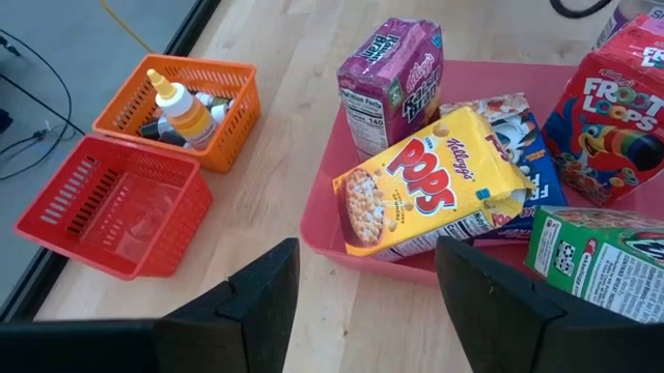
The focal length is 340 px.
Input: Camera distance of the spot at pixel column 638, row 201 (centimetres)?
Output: 26.2 cm
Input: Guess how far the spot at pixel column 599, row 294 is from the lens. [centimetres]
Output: 16.8 cm
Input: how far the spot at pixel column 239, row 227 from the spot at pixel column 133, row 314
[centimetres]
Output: 12.1 cm
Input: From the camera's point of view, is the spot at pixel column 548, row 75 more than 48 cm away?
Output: no
